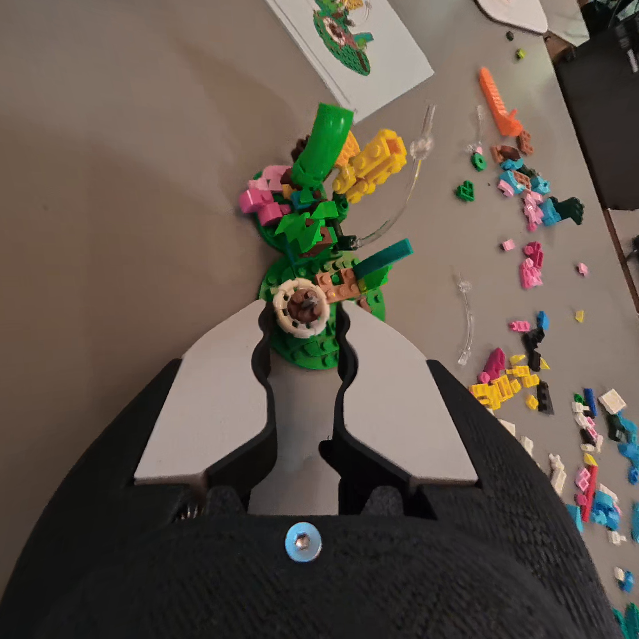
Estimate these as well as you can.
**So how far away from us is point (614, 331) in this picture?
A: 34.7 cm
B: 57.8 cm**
A: 34.7 cm

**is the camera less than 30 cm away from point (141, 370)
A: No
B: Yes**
B: Yes

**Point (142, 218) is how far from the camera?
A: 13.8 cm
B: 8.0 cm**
A: 13.8 cm

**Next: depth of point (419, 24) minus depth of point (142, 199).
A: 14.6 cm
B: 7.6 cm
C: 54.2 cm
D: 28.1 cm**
A: 14.6 cm

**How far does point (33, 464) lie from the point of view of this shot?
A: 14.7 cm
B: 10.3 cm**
B: 10.3 cm

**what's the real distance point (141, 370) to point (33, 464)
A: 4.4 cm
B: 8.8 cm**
A: 4.4 cm

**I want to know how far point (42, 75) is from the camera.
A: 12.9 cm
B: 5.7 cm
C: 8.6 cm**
A: 12.9 cm

